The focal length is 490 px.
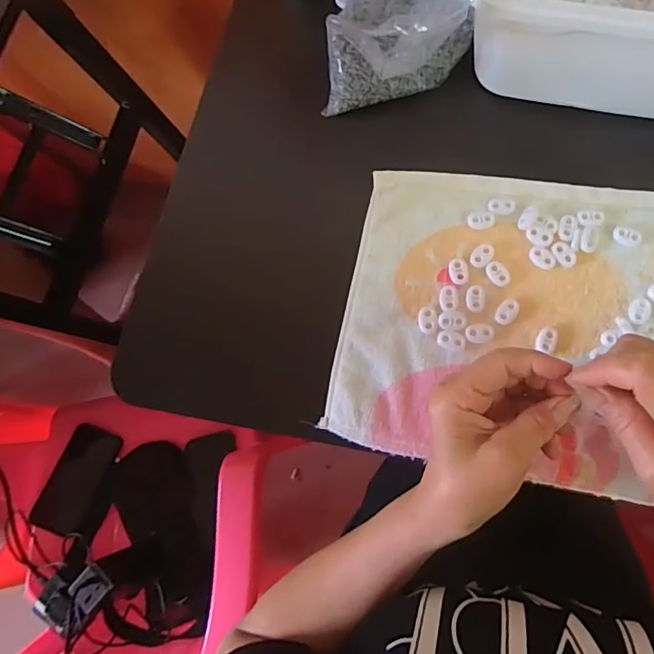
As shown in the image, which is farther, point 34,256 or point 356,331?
point 34,256

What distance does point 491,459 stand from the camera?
273 millimetres

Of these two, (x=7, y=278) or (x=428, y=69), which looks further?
(x=7, y=278)

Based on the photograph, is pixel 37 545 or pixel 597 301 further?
pixel 37 545

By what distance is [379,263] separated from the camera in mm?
402

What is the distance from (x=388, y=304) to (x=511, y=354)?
135 millimetres

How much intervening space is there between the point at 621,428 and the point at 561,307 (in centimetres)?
12.8

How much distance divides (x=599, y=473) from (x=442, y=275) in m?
0.188

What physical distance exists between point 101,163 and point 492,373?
0.731 m

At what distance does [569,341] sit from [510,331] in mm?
46

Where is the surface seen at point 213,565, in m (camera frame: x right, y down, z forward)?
(-0.129, 0.289, 0.654)

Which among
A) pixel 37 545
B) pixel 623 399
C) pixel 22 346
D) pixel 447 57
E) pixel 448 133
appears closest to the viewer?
pixel 623 399

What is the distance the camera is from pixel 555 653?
10.72 inches

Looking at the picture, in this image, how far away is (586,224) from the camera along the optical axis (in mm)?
361

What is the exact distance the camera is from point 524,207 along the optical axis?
0.378m

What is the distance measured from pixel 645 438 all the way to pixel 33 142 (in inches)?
33.15

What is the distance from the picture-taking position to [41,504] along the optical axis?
938 mm

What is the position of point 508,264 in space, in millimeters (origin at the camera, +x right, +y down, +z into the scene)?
(148, -50, 373)

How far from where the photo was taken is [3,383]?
1.376 metres

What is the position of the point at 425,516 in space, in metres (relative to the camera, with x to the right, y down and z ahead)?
(0.062, 0.114, 0.298)

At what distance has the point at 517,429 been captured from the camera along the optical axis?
27.3 centimetres

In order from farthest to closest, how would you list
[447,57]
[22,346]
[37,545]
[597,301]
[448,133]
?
[22,346] > [37,545] > [448,133] > [447,57] > [597,301]

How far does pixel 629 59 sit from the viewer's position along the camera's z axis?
334 millimetres
